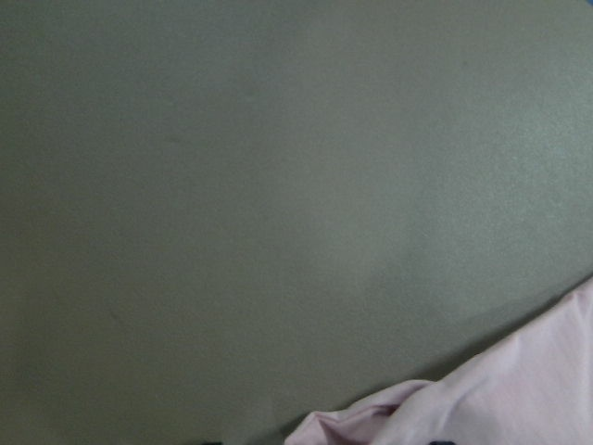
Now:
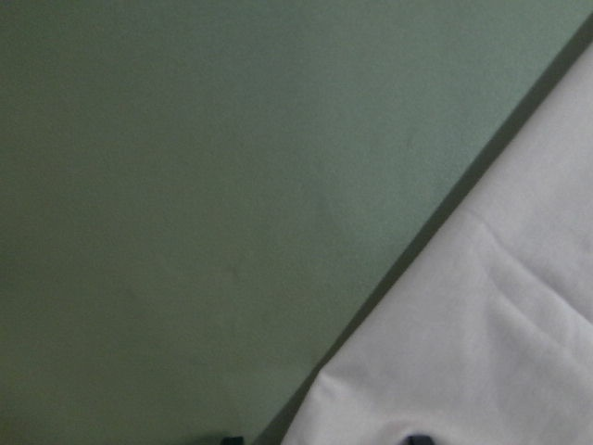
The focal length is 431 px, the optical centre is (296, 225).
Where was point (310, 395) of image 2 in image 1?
out of view
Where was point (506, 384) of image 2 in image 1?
out of view
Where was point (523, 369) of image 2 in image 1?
out of view
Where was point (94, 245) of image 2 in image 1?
out of view
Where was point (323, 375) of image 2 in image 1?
out of view
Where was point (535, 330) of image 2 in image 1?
out of view
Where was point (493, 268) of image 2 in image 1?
out of view
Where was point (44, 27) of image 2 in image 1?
out of view
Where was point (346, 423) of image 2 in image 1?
out of view
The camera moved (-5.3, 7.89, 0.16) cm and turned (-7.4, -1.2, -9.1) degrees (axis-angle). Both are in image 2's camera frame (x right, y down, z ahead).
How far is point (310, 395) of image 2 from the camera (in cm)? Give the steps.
Same point in image 1: out of view, so can't triangulate
Depth by eye ~ 15.5 cm
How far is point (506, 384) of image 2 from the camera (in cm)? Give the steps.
Same point in image 1: out of view, so can't triangulate
Depth by eye ~ 16.1 cm
